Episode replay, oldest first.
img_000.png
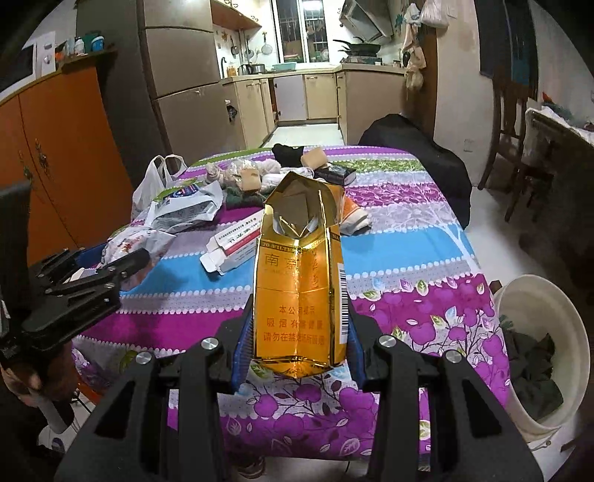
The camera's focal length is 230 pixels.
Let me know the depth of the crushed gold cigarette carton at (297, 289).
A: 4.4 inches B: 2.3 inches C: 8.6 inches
A
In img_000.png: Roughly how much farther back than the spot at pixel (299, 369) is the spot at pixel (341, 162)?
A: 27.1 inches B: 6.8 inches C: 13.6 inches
C
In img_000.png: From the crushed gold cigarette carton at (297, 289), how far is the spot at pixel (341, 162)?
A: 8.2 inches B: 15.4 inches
B
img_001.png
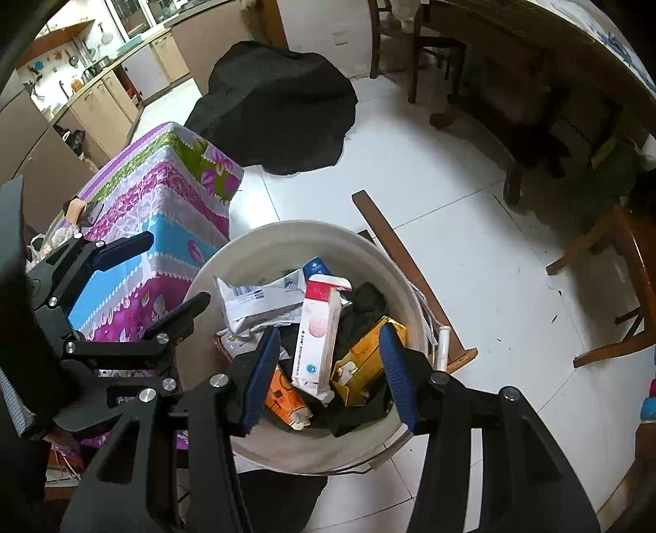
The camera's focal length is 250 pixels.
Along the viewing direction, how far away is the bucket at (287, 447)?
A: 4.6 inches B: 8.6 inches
B
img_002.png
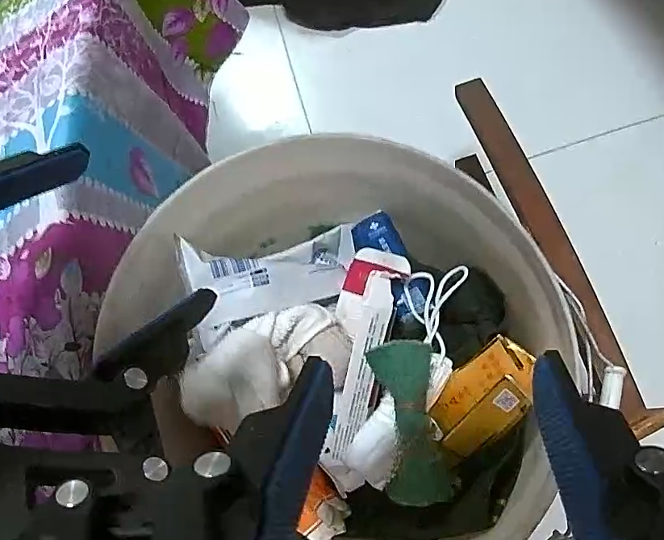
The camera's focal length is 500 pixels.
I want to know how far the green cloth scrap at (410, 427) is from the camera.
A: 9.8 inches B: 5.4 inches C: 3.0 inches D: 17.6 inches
A
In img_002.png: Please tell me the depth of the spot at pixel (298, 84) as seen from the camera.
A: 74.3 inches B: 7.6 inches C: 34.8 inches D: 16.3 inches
C
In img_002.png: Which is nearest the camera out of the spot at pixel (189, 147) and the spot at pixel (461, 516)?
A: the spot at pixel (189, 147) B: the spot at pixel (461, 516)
B
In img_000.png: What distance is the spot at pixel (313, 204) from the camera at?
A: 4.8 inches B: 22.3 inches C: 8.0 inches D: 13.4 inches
A
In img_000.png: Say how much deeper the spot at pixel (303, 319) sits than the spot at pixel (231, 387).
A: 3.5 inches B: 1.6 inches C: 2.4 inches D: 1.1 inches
B
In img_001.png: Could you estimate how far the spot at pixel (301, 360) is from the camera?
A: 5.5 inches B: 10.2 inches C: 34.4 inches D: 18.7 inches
B
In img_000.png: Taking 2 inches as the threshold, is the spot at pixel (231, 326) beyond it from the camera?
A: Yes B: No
A
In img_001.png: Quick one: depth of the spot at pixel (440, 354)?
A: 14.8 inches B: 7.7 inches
B
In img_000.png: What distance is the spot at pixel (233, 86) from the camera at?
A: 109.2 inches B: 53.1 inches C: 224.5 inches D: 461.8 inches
B
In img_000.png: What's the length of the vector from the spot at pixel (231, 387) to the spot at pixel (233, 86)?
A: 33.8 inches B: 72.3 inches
B
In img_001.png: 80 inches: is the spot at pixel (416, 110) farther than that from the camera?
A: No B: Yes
A
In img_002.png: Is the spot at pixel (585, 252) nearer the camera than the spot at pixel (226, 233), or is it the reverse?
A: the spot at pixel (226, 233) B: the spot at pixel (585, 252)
A
